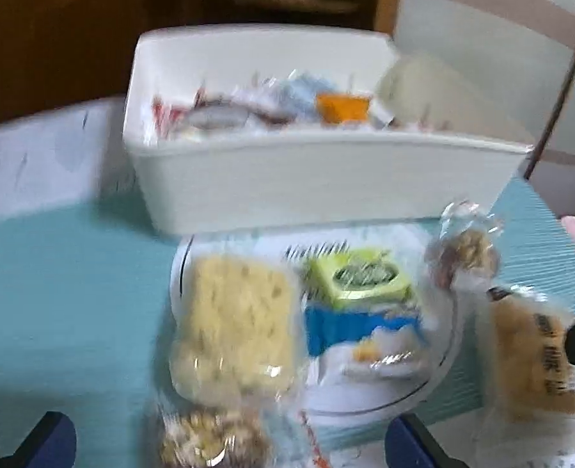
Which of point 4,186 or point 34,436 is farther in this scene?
point 4,186

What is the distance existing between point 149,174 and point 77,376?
12.4cm

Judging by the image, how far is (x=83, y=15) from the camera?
1069 millimetres

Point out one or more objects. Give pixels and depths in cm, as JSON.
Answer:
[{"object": "desk", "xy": [4, 322], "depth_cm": 20.4}, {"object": "nut pack", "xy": [209, 447], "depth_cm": 14.4}, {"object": "bin", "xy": [311, 182], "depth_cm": 25.3}, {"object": "cookie bag", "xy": [535, 360], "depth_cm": 18.4}, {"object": "noodle block", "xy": [235, 322], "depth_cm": 18.2}, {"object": "plate", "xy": [363, 419], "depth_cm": 19.1}]

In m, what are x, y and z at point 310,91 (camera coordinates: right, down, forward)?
(0.026, -0.142, 0.374)

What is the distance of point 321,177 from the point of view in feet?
0.829

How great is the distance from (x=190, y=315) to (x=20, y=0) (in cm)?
140.6

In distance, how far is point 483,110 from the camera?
1.076ft

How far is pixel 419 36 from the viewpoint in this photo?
2.734ft

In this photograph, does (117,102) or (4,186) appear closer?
(4,186)

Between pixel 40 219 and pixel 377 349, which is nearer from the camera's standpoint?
pixel 377 349

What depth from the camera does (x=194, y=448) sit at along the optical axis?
5.59 inches

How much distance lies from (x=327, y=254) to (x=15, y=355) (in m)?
0.218

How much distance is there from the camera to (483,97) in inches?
12.76

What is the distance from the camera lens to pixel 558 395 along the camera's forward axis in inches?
6.70

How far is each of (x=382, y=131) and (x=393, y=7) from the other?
702 mm

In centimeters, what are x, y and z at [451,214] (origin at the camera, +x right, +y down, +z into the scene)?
(13.9, -2.1, 31.5)

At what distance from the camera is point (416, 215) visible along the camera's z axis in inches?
12.05
